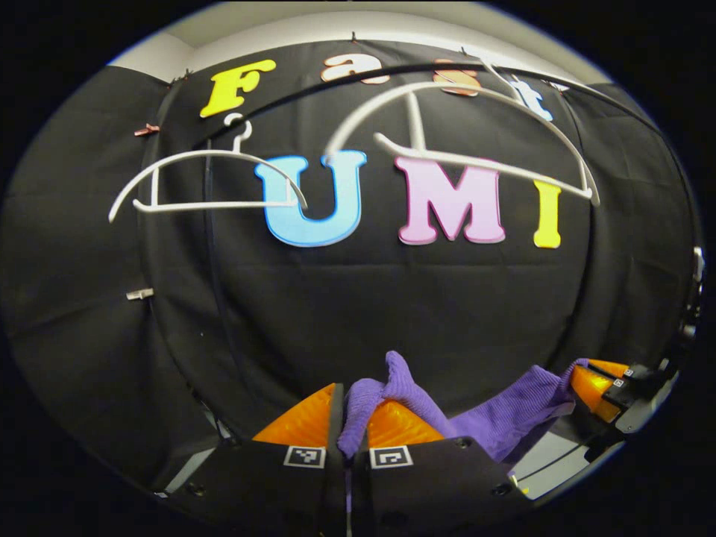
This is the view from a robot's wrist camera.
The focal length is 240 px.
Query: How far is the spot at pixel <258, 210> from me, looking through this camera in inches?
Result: 25.4 inches from the camera.
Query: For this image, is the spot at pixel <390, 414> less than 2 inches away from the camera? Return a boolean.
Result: False
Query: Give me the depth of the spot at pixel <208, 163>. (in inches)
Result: It's 13.5 inches away.
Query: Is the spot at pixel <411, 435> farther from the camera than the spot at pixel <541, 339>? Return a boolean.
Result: False
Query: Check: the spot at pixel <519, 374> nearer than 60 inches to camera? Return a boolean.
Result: True
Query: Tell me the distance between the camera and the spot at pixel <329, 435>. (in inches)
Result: Roughly 2.6 inches from the viewpoint.
